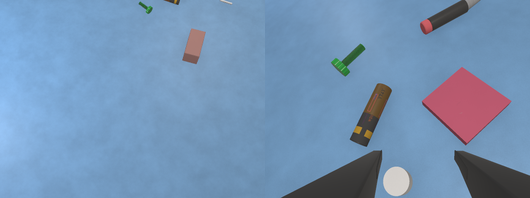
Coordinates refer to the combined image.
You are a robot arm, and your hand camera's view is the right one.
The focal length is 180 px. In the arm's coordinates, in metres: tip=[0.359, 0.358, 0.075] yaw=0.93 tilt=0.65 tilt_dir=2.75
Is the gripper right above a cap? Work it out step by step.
Cap: pixel (397, 181)
Where the gripper would land if it went straight down: (424, 163)
Error right in the image: about -0.021 m
Error up in the image: about -0.016 m
Image right, in the arm's axes = (cos(yaw), sin(yaw)) = (cos(0.93), sin(0.93)) = (0.598, 0.802)
Image up, in the arm's axes = (-sin(yaw), cos(yaw)) = (-0.802, 0.598)
Move = error right * image right + error up * image up = -0.021 * (0.598, 0.802) + (-0.016) * (-0.802, 0.598) = (0.000, -0.026) m
Goal = tip + move = (0.359, 0.358) + (0.000, -0.026) = (0.359, 0.332) m
Distance to move = sqrt(0.000^2 + (-0.026)^2) = 0.026 m
Lined up (within 0.02 m)? 0.026 >= 0.02, so no
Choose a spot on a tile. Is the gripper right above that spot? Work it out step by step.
Tile: pixel (465, 105)
Where the gripper would land if it went straight down: (424, 163)
Error right in the image: about 0.042 m
Error up in the image: about 0.050 m
Image right, in the arm's axes = (cos(yaw), sin(yaw)) = (cos(0.93), sin(0.93)) = (0.598, 0.802)
Image up, in the arm's axes = (-sin(yaw), cos(yaw)) = (-0.802, 0.598)
Move = error right * image right + error up * image up = 0.042 * (0.598, 0.802) + 0.050 * (-0.802, 0.598) = (-0.015, 0.064) m
Goal = tip + move = (0.359, 0.358) + (-0.015, 0.064) = (0.344, 0.422) m
Distance to move = sqrt((-0.015)^2 + 0.064^2) = 0.066 m
Lined up (within 0.02 m)? 0.066 >= 0.02, so no
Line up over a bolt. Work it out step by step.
Bolt: pixel (347, 60)
Where the gripper would land if it went straight down: (424, 163)
Error right in the image: about -0.085 m
Error up in the image: about 0.121 m
Image right, in the arm's axes = (cos(yaw), sin(yaw)) = (cos(0.93), sin(0.93)) = (0.598, 0.802)
Image up, in the arm's axes = (-sin(yaw), cos(yaw)) = (-0.802, 0.598)
Move = error right * image right + error up * image up = -0.085 * (0.598, 0.802) + 0.121 * (-0.802, 0.598) = (-0.148, 0.004) m
Goal = tip + move = (0.359, 0.358) + (-0.148, 0.004) = (0.211, 0.362) m
Distance to move = sqrt((-0.148)^2 + 0.004^2) = 0.148 m
Lined up before moving (within 0.02 m)? 0.148 >= 0.02, so no
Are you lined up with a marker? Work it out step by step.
Marker: pixel (447, 15)
Where the gripper would land if it went straight down: (424, 163)
Error right in the image: about 0.039 m
Error up in the image: about 0.170 m
Image right, in the arm's axes = (cos(yaw), sin(yaw)) = (cos(0.93), sin(0.93)) = (0.598, 0.802)
Image up, in the arm's axes = (-sin(yaw), cos(yaw)) = (-0.802, 0.598)
Move = error right * image right + error up * image up = 0.039 * (0.598, 0.802) + 0.170 * (-0.802, 0.598) = (-0.113, 0.133) m
Goal = tip + move = (0.359, 0.358) + (-0.113, 0.133) = (0.246, 0.491) m
Distance to move = sqrt((-0.113)^2 + 0.133^2) = 0.175 m
Lined up (within 0.02 m)? 0.175 >= 0.02, so no
